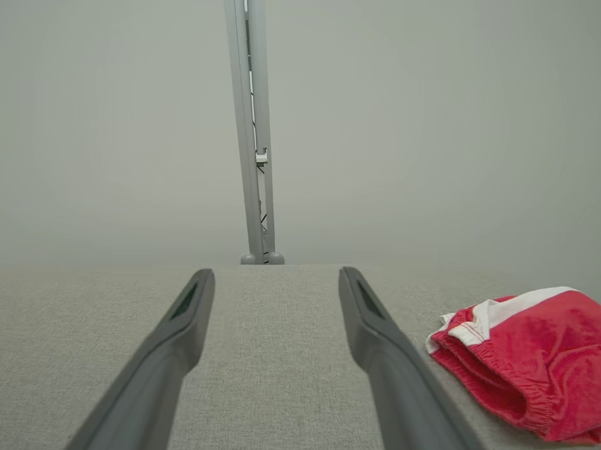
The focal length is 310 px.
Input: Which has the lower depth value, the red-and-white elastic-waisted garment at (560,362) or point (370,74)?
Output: The red-and-white elastic-waisted garment at (560,362) is nearer.
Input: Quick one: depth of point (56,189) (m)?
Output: Around 0.709 m.
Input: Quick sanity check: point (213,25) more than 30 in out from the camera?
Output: no
